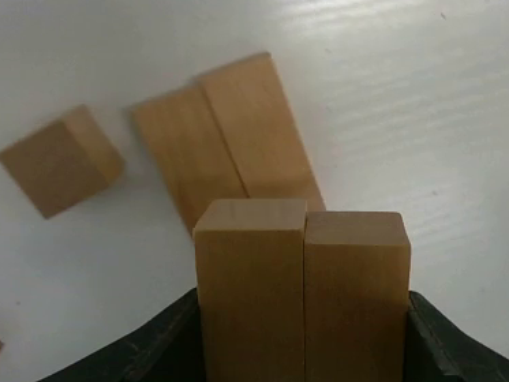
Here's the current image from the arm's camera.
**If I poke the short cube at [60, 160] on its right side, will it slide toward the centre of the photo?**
no

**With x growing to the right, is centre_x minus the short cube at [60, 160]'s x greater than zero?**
yes

